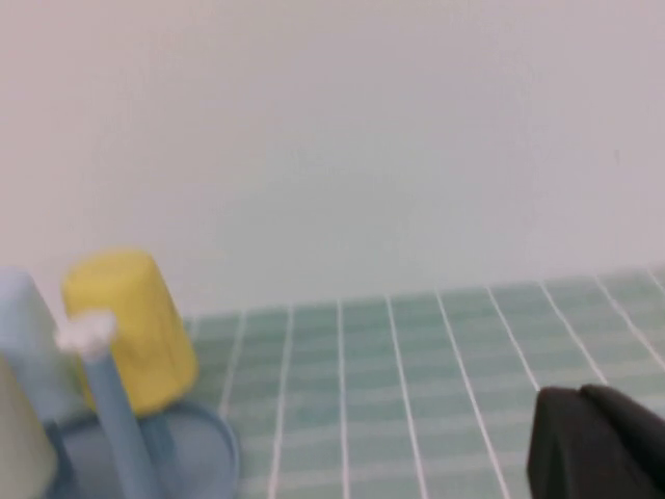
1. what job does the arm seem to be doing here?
handling cups on a rack
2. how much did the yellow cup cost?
Can't tell the price from a photo.
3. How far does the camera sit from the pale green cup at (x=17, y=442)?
33.7 cm
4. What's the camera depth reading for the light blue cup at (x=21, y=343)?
37.5 cm
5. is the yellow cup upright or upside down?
It looks upside down, tilted on the rack.
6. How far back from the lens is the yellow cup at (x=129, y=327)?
37.4 cm
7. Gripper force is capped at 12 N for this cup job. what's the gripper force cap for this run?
The cap is 12 N.
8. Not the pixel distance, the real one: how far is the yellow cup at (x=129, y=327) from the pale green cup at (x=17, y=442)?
8.3 cm
